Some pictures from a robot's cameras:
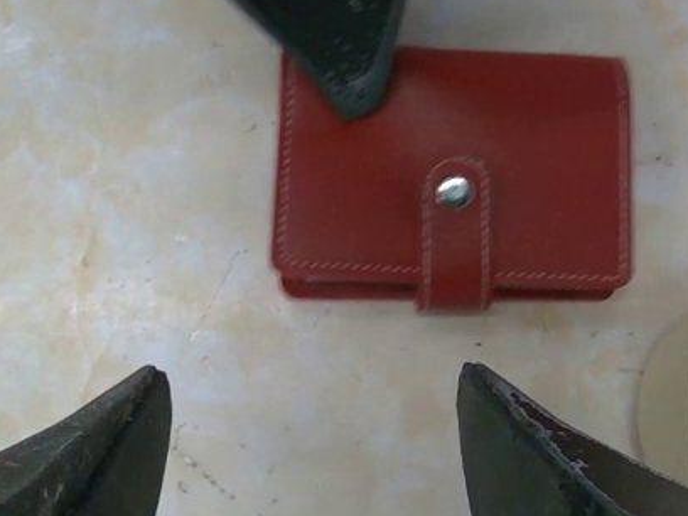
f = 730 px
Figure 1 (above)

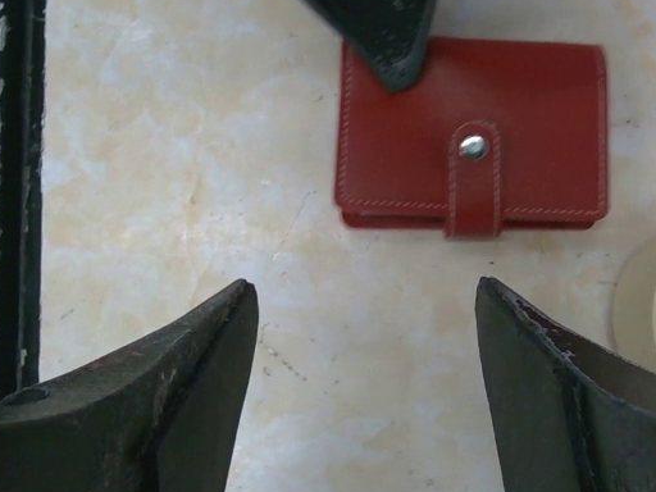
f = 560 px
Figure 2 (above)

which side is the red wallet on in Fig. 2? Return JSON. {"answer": "right"}
